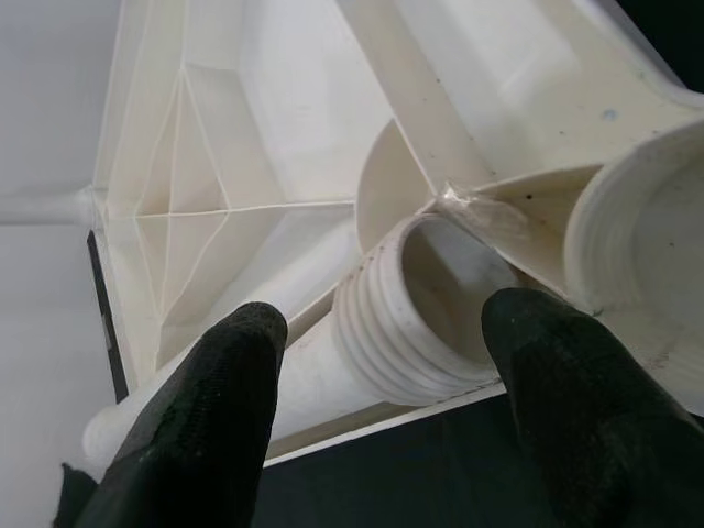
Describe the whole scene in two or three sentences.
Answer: A white plastic piece with raised ribs and a round opening at one corner fills much of the view, and it looks like the underside of a stool or small table. A white tube with a ridged, open end lies along its edge. Two dark gripper fingers reach in from the bottom, one on either side of the tube's open end.
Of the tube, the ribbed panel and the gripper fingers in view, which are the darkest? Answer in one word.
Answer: Fingers
Camera distance of the surface at (x=517, y=130) (cm)? Leave out the unit.
Answer: 14.7
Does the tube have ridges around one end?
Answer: Yes, around its open end.
distance camera the surface at (x=454, y=94)
Use cm. Leave out the unit.
Answer: 16.8
